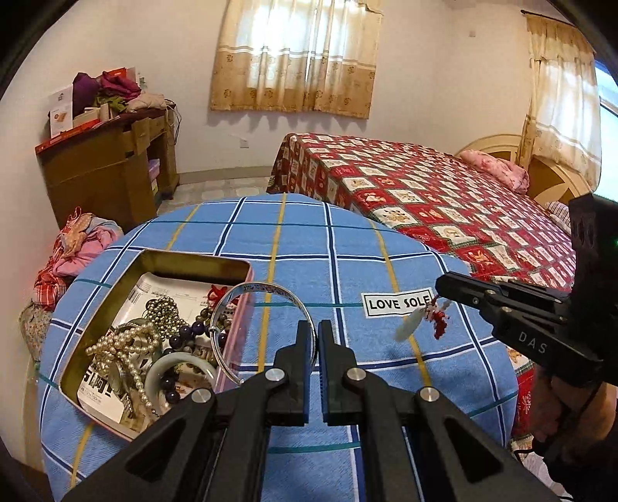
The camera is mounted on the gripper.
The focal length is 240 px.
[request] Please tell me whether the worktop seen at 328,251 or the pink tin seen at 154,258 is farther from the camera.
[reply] worktop
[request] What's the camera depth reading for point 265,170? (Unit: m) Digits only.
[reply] 2.12
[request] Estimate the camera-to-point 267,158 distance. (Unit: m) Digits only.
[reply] 2.08
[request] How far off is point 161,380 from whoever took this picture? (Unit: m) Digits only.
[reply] 0.15
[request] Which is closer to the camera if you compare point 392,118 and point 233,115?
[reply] point 233,115
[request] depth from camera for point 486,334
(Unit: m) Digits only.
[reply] 0.22
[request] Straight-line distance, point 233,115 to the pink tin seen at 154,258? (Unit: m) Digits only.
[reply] 2.01
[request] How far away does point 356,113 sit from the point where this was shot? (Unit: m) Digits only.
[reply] 1.91
